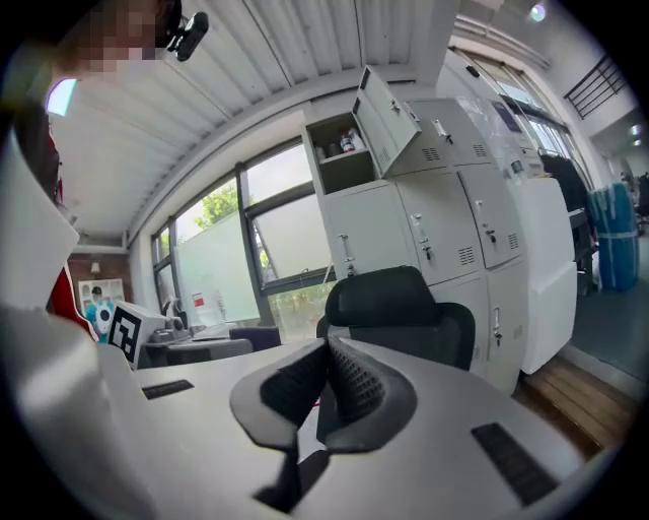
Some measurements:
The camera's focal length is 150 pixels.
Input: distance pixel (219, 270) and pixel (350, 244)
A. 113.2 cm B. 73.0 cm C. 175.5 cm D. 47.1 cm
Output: C.
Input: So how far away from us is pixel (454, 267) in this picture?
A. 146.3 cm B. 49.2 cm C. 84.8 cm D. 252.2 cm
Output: B.
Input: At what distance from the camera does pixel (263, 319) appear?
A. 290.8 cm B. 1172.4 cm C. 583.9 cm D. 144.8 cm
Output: D.
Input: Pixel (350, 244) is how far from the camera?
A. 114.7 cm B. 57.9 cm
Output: B.
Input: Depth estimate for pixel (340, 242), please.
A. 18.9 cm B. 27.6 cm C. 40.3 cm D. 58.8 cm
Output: D.
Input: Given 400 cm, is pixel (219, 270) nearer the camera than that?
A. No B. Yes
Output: B.
